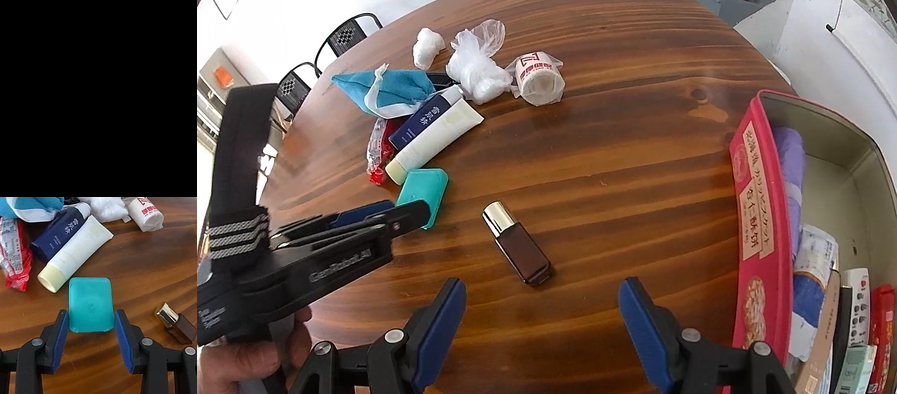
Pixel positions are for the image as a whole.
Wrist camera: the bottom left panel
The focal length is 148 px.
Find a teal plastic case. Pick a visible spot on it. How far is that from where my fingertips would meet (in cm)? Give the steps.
Where the fingertips would meet: pixel (90, 314), depth: about 13.1 cm
Teal plastic case: pixel (90, 303), depth: about 12.6 cm
Forward = object depth - fingertip depth = 12.6 - 13.1 = -0.5 cm
Right of the fingertips: about 0.1 cm
Down from the fingertips: about -1.1 cm
Distance = sqrt(forward^2 + right^2 + down^2) = sqrt((-0.5)^2 + 0.1^2 + (-1.1)^2) = 1.2 cm
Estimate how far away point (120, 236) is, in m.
0.185
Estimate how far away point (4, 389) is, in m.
0.049
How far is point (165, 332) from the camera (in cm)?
14.1
